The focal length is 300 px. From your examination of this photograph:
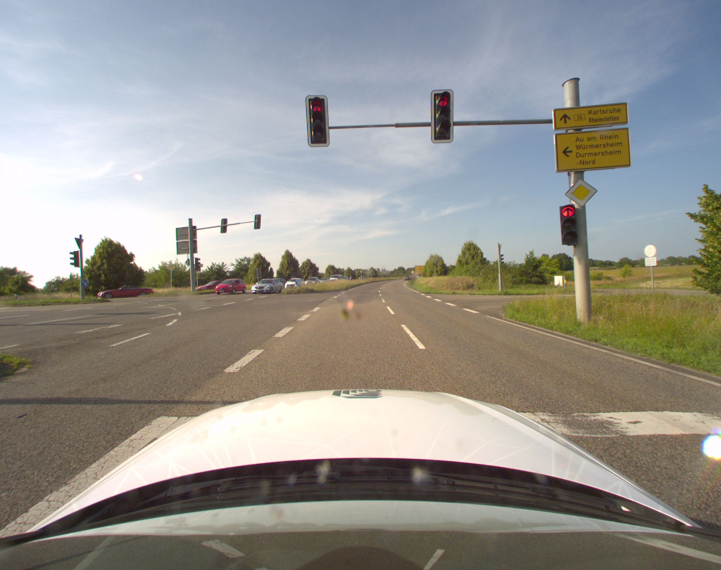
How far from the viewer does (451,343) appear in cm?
687

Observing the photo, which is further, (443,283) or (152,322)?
(443,283)

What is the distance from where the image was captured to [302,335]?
7943mm

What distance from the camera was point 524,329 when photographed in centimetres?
871

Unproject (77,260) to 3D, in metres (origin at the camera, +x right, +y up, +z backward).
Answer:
(-19.98, 1.70, -20.57)

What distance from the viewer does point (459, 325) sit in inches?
373

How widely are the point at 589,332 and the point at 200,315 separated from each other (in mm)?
13308

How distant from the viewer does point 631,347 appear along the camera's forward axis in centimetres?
615

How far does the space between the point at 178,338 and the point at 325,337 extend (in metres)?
3.78

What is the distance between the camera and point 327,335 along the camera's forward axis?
776 cm

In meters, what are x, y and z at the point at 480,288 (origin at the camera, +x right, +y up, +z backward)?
(11.38, -0.31, -28.72)

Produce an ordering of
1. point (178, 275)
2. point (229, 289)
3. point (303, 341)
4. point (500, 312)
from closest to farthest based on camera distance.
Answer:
point (303, 341)
point (500, 312)
point (229, 289)
point (178, 275)

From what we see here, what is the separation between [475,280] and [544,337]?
23714mm

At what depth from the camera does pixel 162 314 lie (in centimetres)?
1313

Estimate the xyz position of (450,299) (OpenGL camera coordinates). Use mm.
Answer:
(5974, -906, -20043)

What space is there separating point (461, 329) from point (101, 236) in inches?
1870

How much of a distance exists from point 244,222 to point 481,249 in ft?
110

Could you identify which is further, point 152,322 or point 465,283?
point 465,283

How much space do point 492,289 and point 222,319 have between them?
22.0 metres

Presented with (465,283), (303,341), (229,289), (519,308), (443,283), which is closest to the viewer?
(303,341)

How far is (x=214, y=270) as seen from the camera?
76.1 metres

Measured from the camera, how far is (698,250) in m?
13.1
